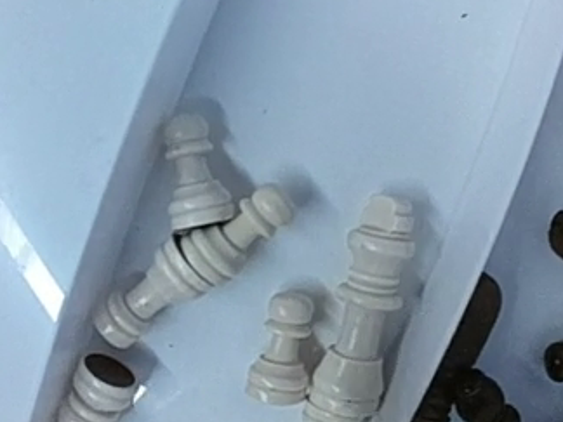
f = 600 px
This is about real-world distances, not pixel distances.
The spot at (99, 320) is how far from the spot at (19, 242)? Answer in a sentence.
Going straight from the spot at (19, 242) to the spot at (99, 320) covers 3.4 cm.
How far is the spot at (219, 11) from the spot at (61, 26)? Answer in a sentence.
Going straight from the spot at (219, 11) to the spot at (61, 26) covers 4.4 cm.
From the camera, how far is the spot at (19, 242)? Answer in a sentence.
The picture puts the spot at (19, 242) at a depth of 15.4 cm.
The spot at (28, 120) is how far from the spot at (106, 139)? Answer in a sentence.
The straight-line distance between the spot at (106, 139) and the spot at (28, 120) is 2.4 cm.
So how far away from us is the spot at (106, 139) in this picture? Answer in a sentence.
The distance between the lens and the spot at (106, 139) is 15.1 cm.
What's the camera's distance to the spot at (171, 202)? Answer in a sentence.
The distance from the camera to the spot at (171, 202) comes out to 14.9 cm.
